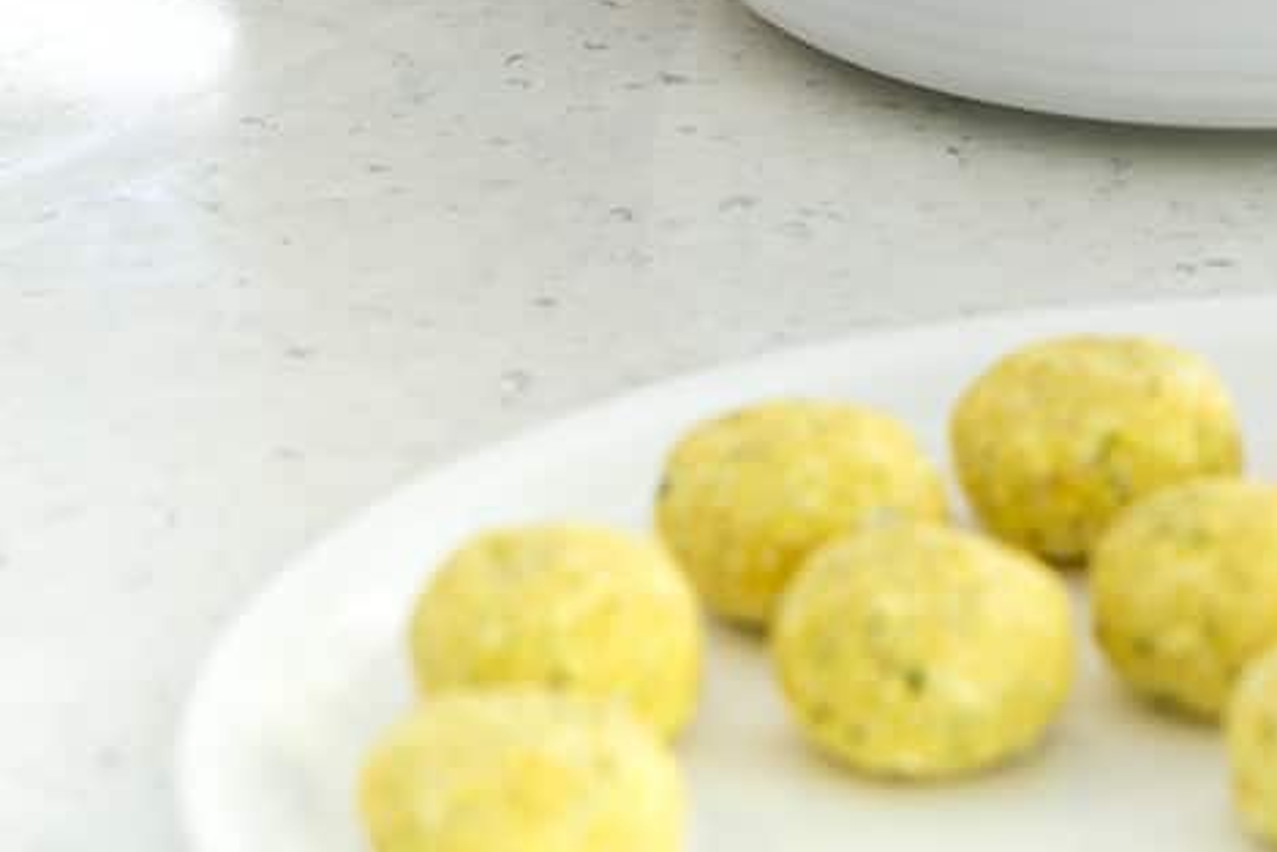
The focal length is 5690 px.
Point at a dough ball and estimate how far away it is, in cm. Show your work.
Location: (524, 812)
Edge pixels: (360, 801), (684, 820)
Span in pixels = √((684 - 360)² + (820 - 801)²) = 325 px
Actual span ≈ 4.5 cm
Distance from the camera = focal length × actual span / span in pixels = 5690 × 4.5 / 325 = 78.8 cm
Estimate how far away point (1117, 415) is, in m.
0.87
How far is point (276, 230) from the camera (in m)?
1.00
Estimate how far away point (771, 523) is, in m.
0.85
